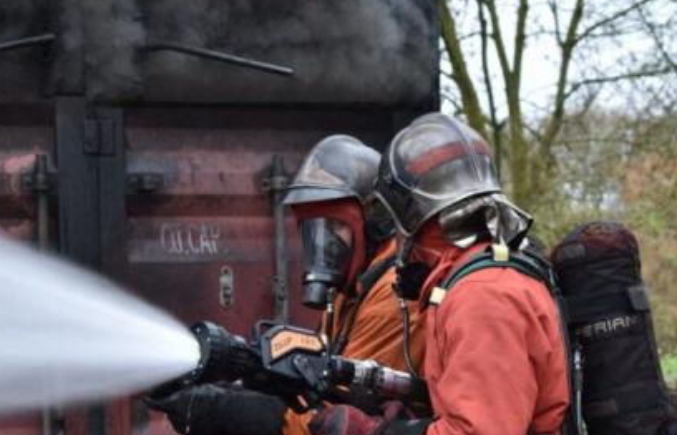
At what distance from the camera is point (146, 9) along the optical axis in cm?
596

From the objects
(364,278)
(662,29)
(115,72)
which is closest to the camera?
(364,278)

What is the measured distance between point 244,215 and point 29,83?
964mm

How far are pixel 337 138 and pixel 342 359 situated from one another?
4.13 ft

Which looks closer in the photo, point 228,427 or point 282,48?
point 228,427

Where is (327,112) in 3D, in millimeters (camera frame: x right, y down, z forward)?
(-43, -422, 6227)

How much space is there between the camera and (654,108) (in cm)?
1900

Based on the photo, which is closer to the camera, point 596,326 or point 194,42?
point 596,326

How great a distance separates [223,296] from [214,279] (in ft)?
0.24

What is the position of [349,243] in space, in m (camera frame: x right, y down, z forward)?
(0.03, 0.08, 4.72)

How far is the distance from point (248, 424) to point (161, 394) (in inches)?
9.8

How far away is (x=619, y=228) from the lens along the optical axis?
12.7 ft

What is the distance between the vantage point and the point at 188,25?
601cm

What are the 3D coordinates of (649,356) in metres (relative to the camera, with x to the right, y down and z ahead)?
(0.75, 0.34, 3.74)

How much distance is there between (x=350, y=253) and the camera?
472 cm

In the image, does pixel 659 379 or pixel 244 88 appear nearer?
pixel 659 379

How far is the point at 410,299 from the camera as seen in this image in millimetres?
3890

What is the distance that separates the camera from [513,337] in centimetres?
335

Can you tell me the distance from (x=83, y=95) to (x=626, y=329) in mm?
2856

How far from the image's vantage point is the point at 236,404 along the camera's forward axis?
4244 mm

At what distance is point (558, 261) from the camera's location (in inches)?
152

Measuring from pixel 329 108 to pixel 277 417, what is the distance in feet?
7.22

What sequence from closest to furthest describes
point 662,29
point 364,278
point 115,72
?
point 364,278 < point 115,72 < point 662,29
